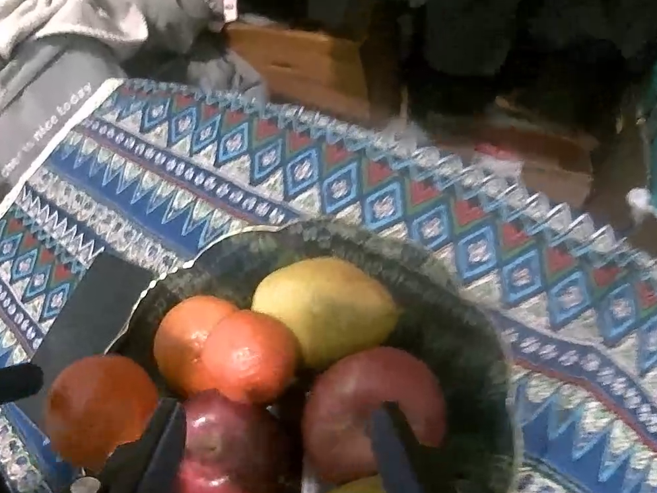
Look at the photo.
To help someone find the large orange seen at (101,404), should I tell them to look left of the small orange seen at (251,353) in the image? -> yes
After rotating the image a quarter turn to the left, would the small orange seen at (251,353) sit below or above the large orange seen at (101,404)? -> above
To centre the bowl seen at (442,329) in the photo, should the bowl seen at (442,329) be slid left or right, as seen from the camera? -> left
